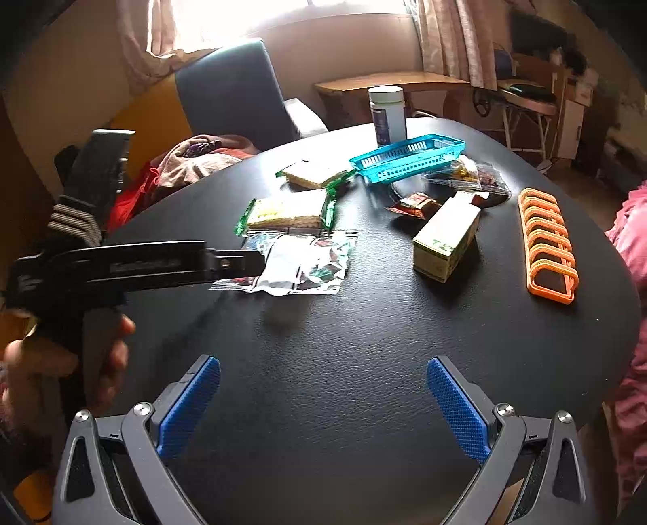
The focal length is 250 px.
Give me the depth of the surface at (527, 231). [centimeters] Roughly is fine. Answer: 17
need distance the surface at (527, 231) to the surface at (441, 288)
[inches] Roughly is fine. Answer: 5
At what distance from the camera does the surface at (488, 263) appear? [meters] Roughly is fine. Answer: 0.18
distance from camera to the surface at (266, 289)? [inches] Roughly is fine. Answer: 8
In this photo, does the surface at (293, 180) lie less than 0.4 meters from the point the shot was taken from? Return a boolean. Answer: True
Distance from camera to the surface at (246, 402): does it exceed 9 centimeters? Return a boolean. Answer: True
